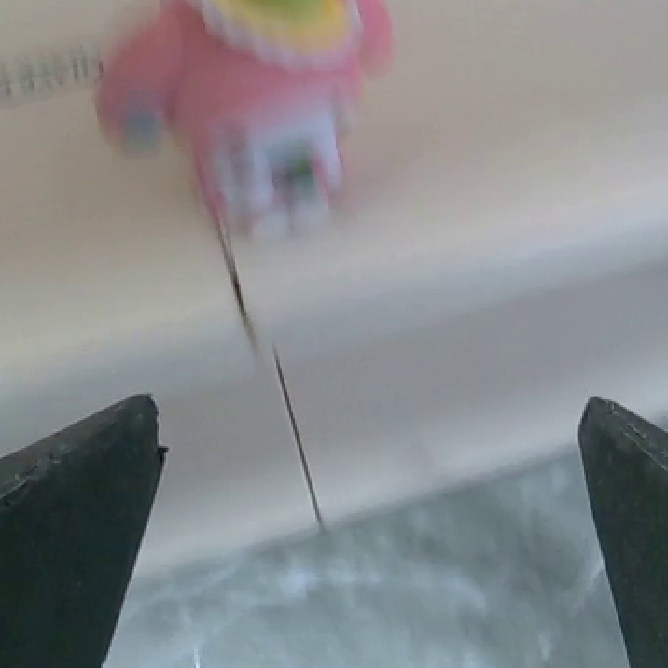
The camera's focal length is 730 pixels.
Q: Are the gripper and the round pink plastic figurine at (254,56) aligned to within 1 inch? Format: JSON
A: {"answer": false}
